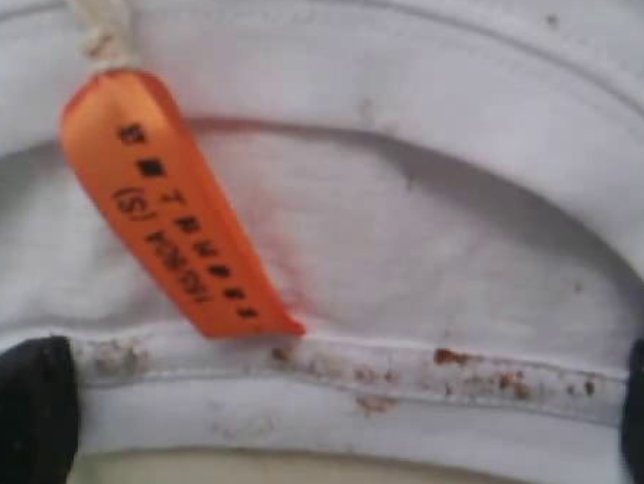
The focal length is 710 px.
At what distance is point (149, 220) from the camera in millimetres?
88

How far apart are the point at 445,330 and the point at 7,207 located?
6.0cm

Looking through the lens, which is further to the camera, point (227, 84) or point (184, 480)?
point (184, 480)

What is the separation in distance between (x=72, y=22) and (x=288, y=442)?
0.064 m

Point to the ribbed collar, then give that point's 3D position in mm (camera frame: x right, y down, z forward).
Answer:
(468, 75), at (18, -20, 84)

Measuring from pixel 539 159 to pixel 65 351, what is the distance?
0.227 feet

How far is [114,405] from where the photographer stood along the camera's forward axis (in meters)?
0.104

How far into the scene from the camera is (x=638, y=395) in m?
0.101

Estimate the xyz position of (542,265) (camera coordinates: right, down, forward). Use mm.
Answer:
(30, 3, 96)

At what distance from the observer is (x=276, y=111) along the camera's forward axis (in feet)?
0.281

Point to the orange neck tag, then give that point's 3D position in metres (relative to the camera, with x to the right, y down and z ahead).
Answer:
[172, 211], at (-0.018, -0.004, 0.088)

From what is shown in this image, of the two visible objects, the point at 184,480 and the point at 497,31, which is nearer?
the point at 497,31

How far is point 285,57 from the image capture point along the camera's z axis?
83 mm

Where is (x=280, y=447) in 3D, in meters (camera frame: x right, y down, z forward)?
(-0.006, 0.030, 0.107)

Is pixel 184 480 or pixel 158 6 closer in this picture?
pixel 158 6

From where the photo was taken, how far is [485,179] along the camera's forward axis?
0.090m

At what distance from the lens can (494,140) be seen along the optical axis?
0.285 feet

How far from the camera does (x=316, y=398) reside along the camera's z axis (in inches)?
4.06

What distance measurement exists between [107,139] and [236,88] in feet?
0.053
